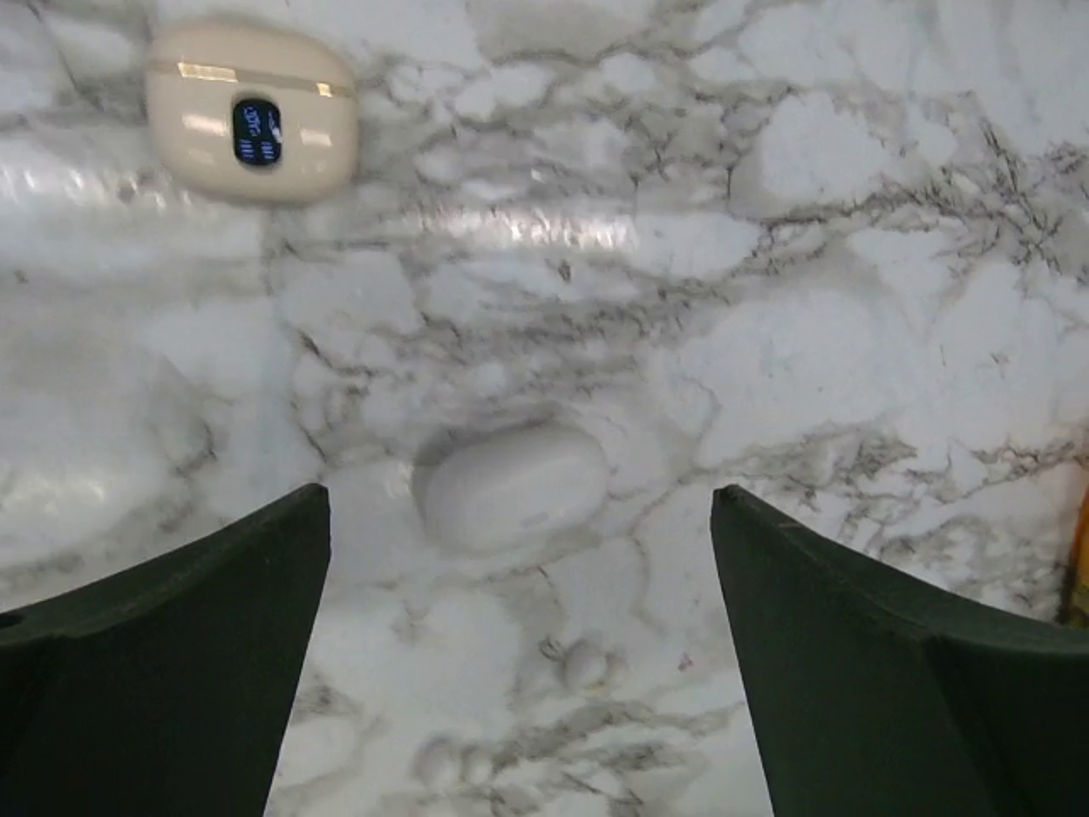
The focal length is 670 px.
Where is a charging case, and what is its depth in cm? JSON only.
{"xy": [250, 102], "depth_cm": 17.4}
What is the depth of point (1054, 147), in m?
0.32
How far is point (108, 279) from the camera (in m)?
0.19
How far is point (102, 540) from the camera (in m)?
0.20
